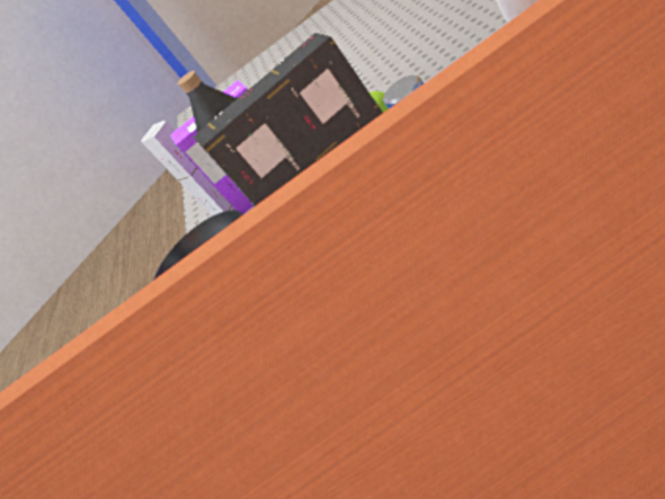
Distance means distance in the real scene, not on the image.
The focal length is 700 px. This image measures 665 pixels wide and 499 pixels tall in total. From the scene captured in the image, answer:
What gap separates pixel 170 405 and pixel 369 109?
1.779 ft

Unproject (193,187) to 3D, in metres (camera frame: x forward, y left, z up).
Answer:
(1.356, 0.264, 0.119)

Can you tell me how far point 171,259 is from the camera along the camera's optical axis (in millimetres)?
1267

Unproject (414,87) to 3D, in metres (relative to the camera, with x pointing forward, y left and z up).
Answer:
(1.032, -0.122, 0.242)

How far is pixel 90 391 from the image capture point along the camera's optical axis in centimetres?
45.9

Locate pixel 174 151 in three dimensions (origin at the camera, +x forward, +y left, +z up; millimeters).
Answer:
(1312, 290, 182)

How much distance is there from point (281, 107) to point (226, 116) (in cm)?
6.8

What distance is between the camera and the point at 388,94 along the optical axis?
1.063m

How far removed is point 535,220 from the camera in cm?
46.9

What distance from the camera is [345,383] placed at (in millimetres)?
503

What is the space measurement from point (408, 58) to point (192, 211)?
0.554 meters

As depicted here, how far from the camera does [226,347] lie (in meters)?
0.465

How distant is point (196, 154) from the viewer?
3.873ft

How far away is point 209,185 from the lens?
1364mm

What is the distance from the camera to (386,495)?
22.48 inches

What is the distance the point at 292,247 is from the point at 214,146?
17.50 inches
